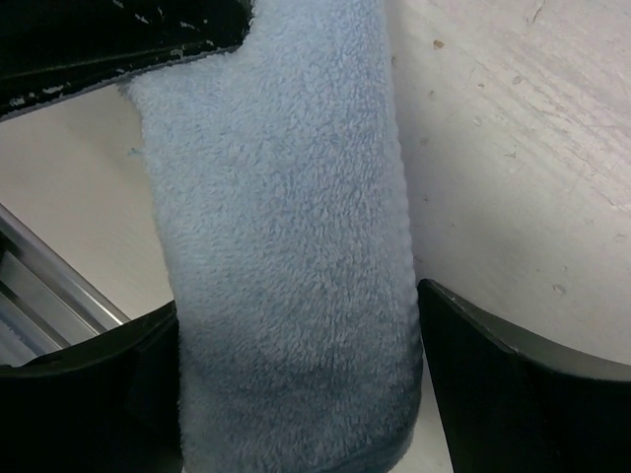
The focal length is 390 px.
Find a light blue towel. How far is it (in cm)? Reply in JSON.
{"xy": [272, 152], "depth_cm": 10.0}
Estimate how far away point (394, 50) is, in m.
0.134
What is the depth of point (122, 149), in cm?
18.0
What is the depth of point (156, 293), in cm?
19.6
